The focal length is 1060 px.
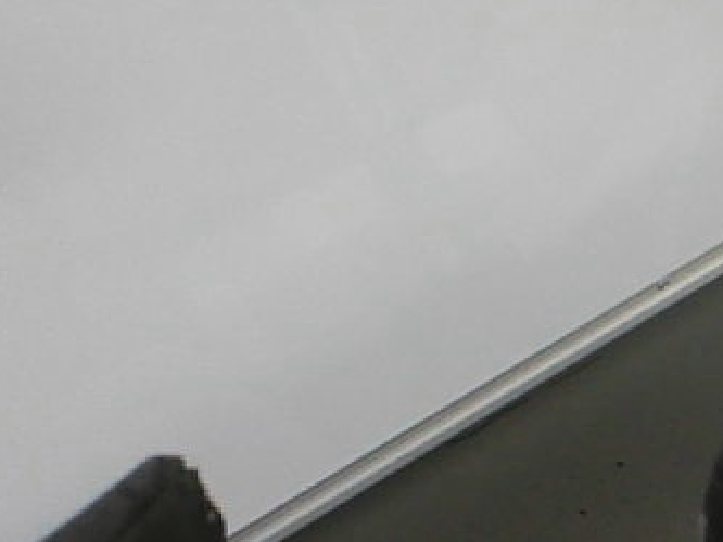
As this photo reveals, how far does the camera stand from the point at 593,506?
112.9 centimetres

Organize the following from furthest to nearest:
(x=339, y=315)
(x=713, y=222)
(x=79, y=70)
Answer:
1. (x=713, y=222)
2. (x=339, y=315)
3. (x=79, y=70)

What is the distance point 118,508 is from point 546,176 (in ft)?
1.184

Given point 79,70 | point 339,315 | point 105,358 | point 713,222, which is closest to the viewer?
point 79,70

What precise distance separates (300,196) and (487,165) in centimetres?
8.0

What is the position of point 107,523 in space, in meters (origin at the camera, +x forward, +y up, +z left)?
(0.100, -0.023, 0.023)

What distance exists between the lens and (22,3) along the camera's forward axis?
13.36 inches

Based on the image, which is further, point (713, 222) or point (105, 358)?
point (713, 222)

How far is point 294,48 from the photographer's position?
37.8 centimetres

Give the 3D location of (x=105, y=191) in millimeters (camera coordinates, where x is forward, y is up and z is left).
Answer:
(376, 27, 87)

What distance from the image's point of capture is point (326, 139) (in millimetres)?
398

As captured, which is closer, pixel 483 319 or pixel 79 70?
pixel 79 70

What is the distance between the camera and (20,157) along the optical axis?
36.0 centimetres

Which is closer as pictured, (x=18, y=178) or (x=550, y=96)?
(x=18, y=178)

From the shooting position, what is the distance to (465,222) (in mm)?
439

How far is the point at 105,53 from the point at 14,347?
4.37 inches

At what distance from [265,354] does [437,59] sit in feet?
0.443

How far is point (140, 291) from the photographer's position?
39.8cm

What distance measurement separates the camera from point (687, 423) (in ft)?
3.781

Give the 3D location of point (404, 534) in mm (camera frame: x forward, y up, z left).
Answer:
(1140, -284, -47)

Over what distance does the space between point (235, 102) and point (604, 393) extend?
0.882 meters

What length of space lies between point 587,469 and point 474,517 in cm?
13.4

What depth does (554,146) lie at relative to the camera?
1.439ft
